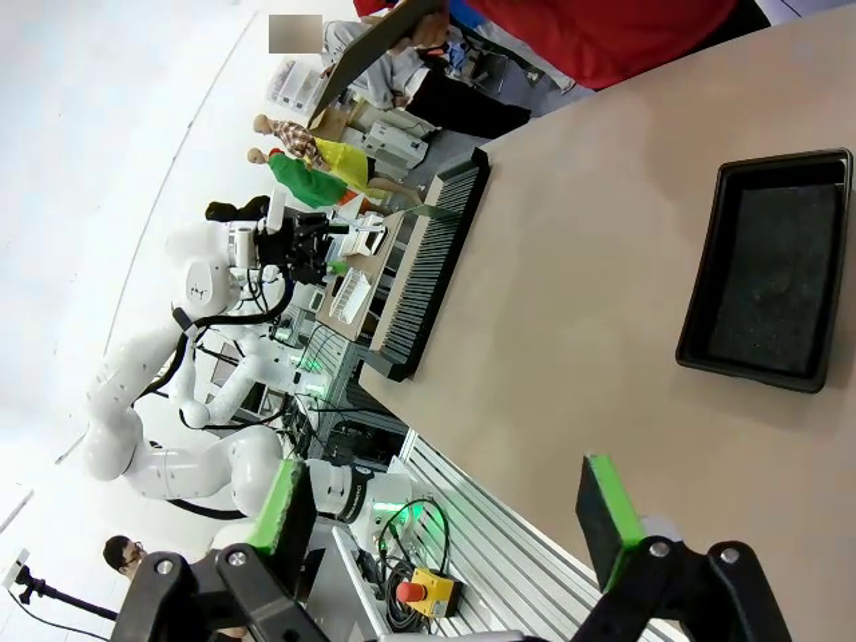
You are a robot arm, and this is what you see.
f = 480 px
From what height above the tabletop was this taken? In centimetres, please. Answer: About 34.8 cm.
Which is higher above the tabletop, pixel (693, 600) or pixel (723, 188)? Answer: Pixel (693, 600).
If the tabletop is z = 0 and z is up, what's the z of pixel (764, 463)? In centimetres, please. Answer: About 0.0 cm.
